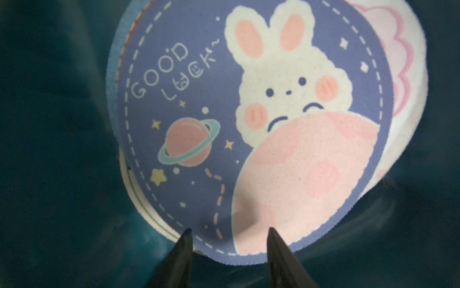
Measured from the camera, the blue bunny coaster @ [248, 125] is 103mm away.
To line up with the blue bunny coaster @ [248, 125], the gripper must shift right.
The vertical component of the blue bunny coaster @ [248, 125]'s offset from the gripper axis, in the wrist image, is 51mm up.
